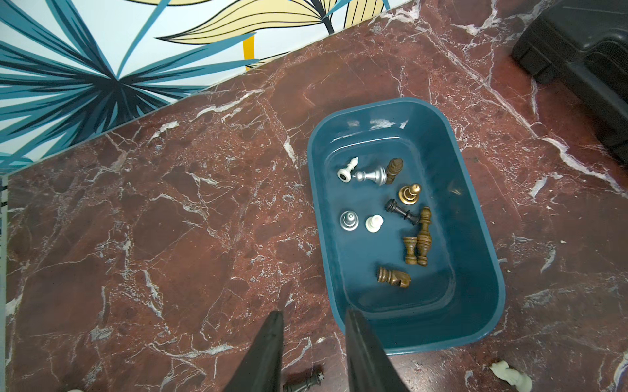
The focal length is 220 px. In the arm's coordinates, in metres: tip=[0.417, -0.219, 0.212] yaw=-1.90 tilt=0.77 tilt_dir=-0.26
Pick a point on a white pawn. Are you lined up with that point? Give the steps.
White pawn: pixel (345, 172)
Going straight down, the gripper lands at: (324, 284)
Gap right in the image ≈ 0.030 m
Gap up in the image ≈ 0.134 m
Image right, in the arm's axes = (cos(yaw), sin(yaw)) = (cos(-1.90), sin(-1.90)) = (-0.323, -0.946)
Image up, in the arm's axes = (-sin(yaw), cos(yaw)) = (0.946, -0.323)
Move = gap right * image right + gap up * image up = 0.030 * (-0.323, -0.946) + 0.134 * (0.946, -0.323) = (0.117, -0.072) m
Target = tip + move = (0.417, -0.219) + (0.117, -0.072) = (0.534, -0.291) m
Distance to move = sqrt(0.117^2 + (-0.072)^2) = 0.137 m
Lined up (within 0.02 m)? 0.137 >= 0.02, so no
